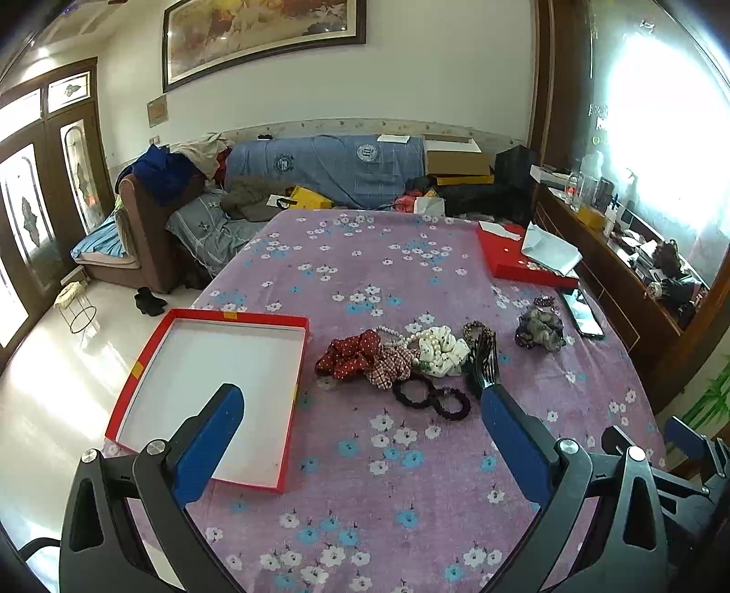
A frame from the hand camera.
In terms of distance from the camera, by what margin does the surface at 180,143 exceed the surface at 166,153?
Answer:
1.2 ft
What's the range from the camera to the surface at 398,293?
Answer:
1.7 ft
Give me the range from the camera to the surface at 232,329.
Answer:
1.4 ft
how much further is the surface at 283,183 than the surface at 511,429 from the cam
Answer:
5.3 ft
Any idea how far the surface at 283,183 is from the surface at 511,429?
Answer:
6.3 ft
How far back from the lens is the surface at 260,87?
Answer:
5.1 ft
